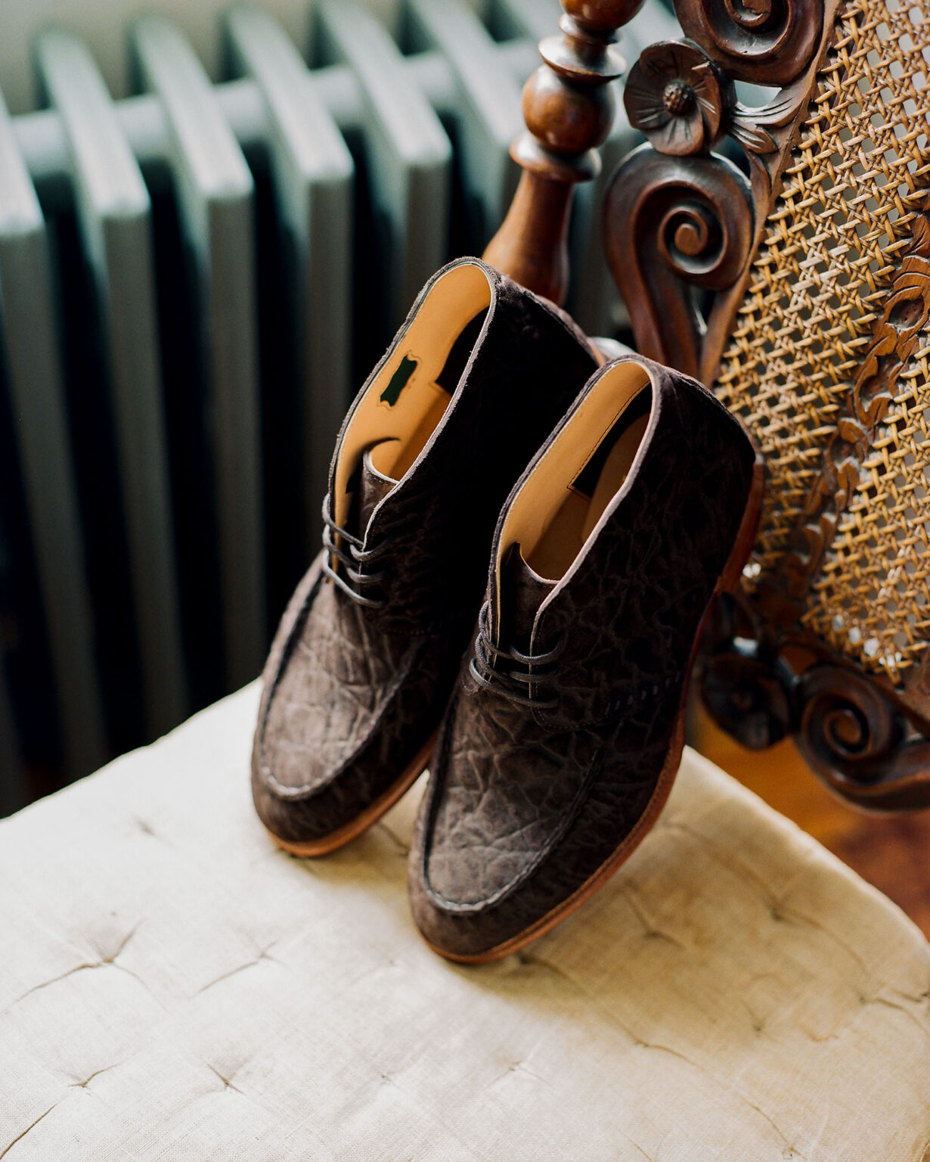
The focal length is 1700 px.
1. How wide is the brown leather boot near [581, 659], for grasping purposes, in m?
Approximately 0.090 m.
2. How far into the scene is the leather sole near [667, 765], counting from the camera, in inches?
The leather sole near [667, 765] sits about 28.6 in away.
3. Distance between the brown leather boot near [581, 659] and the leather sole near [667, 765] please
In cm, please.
Straight line: 8.2 cm.
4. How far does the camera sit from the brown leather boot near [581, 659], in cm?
Around 67.4 cm.
